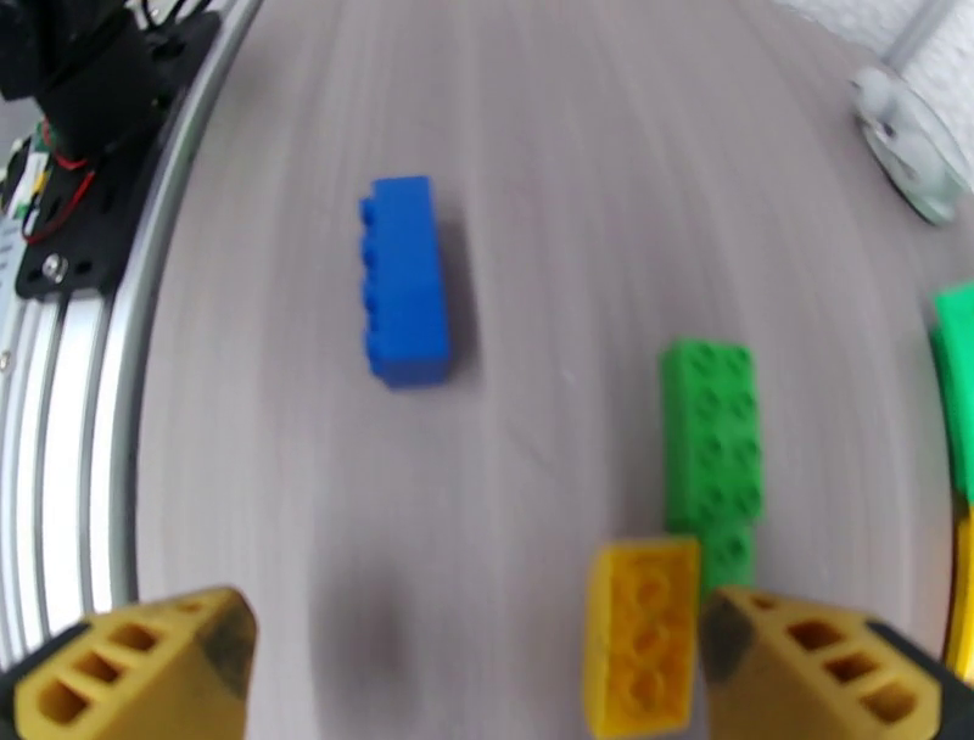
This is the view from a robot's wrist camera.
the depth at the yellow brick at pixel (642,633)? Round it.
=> 13 centimetres
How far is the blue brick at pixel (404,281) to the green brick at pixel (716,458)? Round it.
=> 11 centimetres
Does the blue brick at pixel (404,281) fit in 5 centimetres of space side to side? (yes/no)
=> yes
